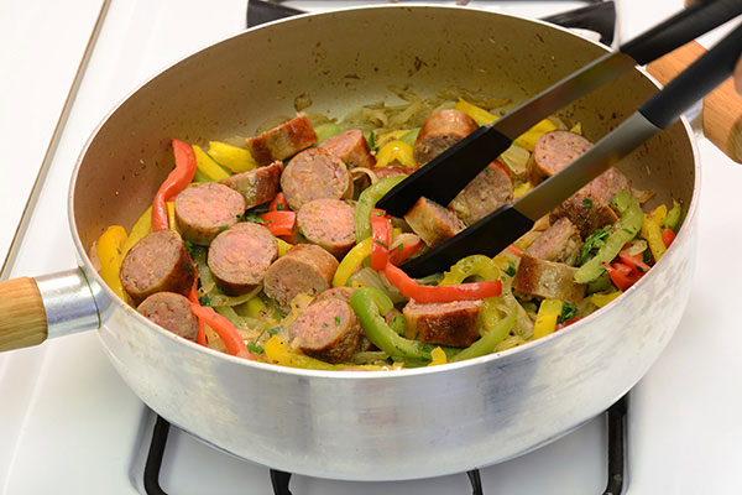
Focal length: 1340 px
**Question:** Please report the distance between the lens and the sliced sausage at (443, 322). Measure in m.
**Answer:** 0.56 meters.

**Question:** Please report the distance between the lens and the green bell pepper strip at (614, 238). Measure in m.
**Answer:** 0.59 meters.

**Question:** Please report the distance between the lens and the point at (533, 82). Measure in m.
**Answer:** 0.68 meters.

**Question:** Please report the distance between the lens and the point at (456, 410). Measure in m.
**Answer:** 0.48 meters.

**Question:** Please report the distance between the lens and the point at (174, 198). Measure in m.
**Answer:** 0.65 meters.

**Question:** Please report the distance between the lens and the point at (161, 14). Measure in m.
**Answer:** 0.75 meters.

